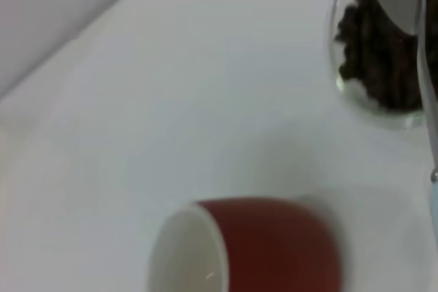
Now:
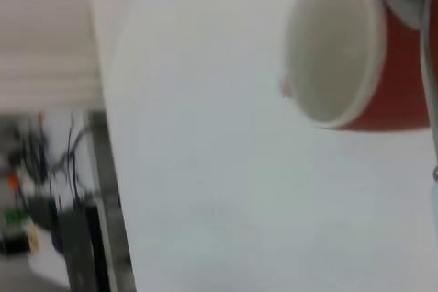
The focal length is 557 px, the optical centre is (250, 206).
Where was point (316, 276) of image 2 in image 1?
out of view
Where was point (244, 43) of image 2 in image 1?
[128, 220]
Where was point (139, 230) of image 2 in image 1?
out of view
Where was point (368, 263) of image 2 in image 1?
out of view
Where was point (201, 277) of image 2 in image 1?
out of view
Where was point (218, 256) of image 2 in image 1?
out of view
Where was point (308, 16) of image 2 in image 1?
[178, 246]
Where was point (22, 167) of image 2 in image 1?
out of view
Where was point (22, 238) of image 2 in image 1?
out of view
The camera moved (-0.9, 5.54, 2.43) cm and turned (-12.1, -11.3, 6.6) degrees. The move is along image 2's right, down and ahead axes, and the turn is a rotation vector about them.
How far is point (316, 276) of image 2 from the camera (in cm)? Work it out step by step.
In image 1: out of view, so can't triangulate
Depth by eye ≈ 46.1 cm
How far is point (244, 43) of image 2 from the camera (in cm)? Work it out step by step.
In image 1: (128, 220)
Lens distortion: small
Without the rotation = (128, 220) rotated by (12.1, 11.3, -6.6) degrees = (235, 110)
Parallax in y = 110 - 43 = 67 px
Pixels from centre = 110 - 206 = -96 px
Depth = (focal length × move down - pixels from centre × move ahead) / parallax = (557 × 5.54 - (-96) × 2.43) / 67 = (3085.78 - (-233.28)) / 67 = 3319.06 / 67 = 49.5 cm
